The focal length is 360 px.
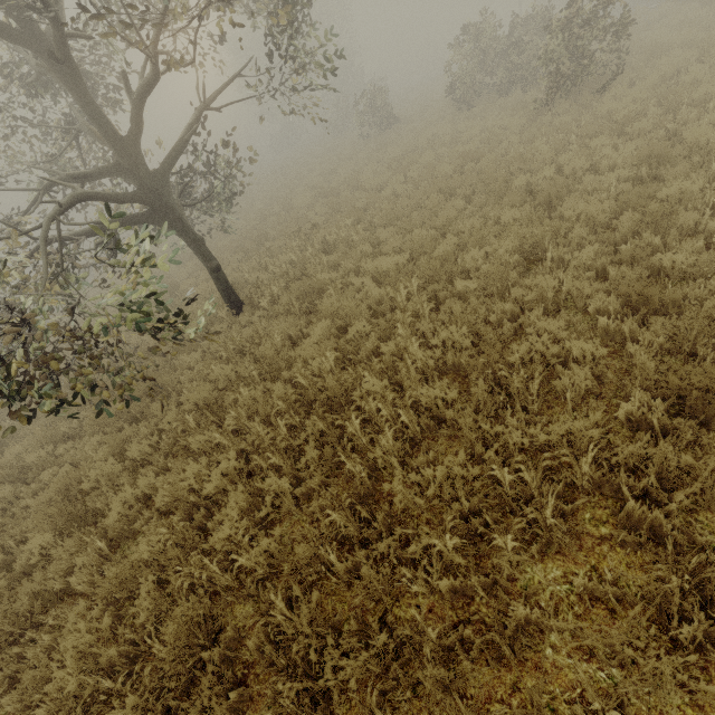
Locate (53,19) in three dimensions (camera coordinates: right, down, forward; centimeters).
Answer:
(-498, -553, 585)

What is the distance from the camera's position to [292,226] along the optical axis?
14.2 metres

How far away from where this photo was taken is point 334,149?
26.8m

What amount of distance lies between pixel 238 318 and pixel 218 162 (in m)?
5.65

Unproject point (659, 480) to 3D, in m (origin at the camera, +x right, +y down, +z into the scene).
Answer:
(2.71, 1.11, 3.21)

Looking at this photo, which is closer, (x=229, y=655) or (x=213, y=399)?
(x=229, y=655)

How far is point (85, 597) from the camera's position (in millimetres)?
4957

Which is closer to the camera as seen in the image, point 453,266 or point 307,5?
point 453,266

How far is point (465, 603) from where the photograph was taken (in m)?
3.18

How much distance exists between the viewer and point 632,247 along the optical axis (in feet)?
16.4

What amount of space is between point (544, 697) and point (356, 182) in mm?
16698

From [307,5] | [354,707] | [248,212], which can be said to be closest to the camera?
[354,707]

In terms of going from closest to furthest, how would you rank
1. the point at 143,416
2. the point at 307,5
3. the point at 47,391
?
1. the point at 47,391
2. the point at 143,416
3. the point at 307,5

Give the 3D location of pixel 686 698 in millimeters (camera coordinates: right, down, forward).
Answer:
(2141, 2221, 2326)

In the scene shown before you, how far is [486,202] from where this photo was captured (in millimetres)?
9070

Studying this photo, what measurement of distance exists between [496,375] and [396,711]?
11.1 ft

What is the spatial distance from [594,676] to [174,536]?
433cm

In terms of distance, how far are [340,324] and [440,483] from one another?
13.7 feet

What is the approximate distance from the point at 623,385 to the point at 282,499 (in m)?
4.33

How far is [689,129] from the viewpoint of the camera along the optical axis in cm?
755

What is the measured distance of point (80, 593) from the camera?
501 centimetres

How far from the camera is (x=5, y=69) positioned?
8969 millimetres

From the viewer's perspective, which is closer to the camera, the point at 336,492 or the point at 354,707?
the point at 354,707
